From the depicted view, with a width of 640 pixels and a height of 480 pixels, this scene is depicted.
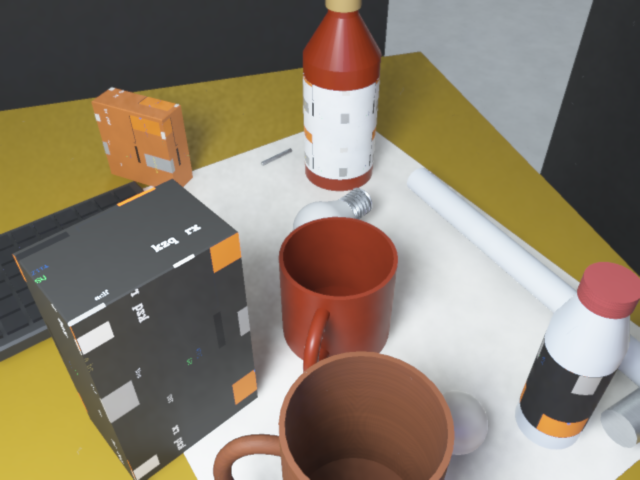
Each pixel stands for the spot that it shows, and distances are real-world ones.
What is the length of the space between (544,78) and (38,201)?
87.18 inches

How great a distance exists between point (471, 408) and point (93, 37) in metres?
0.720

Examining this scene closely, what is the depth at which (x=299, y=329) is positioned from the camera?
1.410 feet

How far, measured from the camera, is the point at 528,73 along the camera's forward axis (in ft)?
7.924

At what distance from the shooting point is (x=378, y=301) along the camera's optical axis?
0.409 metres

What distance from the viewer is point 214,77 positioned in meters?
0.926

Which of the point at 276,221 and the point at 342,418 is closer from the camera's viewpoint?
the point at 342,418

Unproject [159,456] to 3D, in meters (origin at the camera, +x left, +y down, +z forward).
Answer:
(0.100, 0.135, 0.379)

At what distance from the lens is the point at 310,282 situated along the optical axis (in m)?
0.490

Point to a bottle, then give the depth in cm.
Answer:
(578, 356), 33.8 cm

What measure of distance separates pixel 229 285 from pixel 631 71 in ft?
2.419

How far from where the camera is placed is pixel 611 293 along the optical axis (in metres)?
0.317

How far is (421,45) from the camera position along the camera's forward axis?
2.599 m

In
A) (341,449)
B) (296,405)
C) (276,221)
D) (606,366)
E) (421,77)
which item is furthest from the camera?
(421,77)

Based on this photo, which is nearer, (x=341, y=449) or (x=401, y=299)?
(x=341, y=449)

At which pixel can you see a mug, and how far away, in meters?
[336, 271], 0.490 meters

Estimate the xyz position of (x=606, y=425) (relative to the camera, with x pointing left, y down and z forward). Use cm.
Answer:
(-19.1, 12.4, 40.5)

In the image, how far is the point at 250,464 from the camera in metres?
0.392

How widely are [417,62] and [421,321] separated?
0.449 meters
